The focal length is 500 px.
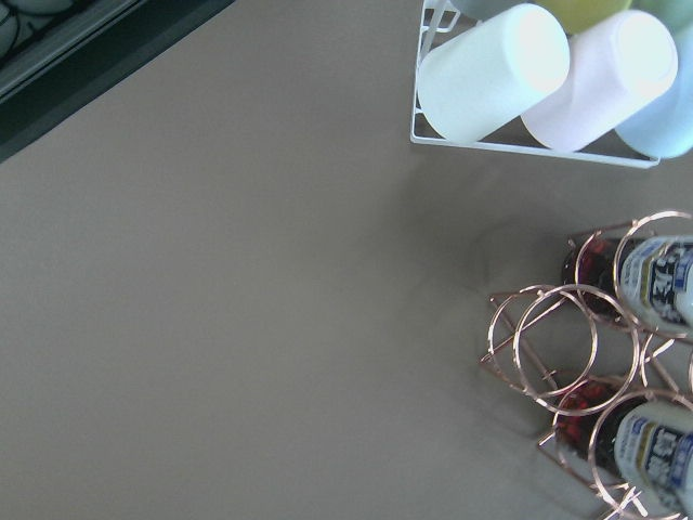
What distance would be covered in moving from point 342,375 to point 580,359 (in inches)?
8.12

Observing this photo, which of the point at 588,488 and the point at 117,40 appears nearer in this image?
the point at 588,488

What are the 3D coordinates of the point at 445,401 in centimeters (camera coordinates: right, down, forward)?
(8.5, 11.9, 43.4)

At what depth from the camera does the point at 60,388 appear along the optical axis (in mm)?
438

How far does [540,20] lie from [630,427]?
0.268 metres

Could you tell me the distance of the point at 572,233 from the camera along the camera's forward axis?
441 millimetres

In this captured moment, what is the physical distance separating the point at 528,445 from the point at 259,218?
30.5cm

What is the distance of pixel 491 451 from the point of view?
1.414ft

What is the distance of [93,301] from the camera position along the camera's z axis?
442 mm

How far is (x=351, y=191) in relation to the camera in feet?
1.461

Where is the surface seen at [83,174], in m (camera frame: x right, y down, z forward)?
(-0.234, -0.078, 0.448)

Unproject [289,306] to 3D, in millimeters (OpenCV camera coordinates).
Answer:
(-50, 38, 440)

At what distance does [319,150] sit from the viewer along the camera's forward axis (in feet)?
1.469

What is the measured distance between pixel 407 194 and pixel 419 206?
15 millimetres

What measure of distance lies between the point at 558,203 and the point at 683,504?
24.7 cm

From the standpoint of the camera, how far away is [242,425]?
434 millimetres

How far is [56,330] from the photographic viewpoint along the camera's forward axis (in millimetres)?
441

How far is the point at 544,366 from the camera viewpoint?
434 millimetres

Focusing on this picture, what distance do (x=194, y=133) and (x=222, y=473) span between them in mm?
298
